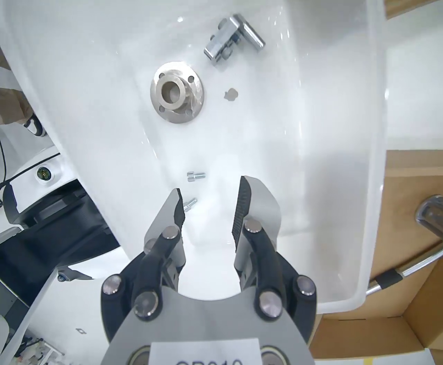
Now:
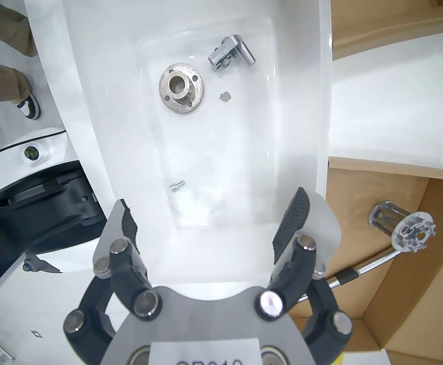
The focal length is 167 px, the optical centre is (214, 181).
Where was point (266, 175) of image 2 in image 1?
[290, 180]
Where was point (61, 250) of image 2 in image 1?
[89, 259]
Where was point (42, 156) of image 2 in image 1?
[54, 175]
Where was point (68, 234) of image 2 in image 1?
[93, 244]
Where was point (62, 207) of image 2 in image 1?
[83, 220]
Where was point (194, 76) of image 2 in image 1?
[190, 77]
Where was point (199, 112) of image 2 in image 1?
[201, 118]
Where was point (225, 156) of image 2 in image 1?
[239, 164]
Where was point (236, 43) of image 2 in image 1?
[237, 25]
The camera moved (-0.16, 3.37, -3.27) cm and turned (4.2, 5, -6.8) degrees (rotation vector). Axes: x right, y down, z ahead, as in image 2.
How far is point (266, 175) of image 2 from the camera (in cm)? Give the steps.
Match in image 1: (290, 180)
Lens distortion: small
With the camera's turn undone = (290, 180) rotated by (-4.2, -5, 6.8) degrees = (272, 200)
Disparity in y = 200 - 175 = 25 px
Pixels from centre = 200 - 181 = 19 px
Depth = (focal length * move down - pixels from centre * move ahead) / disparity = (167 * 3.37 - 19 * (-3.27)) / 25 = (562.79 - (-62.13)) / 25 = 624.92 / 25 = 25.0 cm
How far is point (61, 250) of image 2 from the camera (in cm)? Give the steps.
Match in image 1: (89, 259)
Lens distortion: too large to triangulate
Depth ≈ 62.5 cm
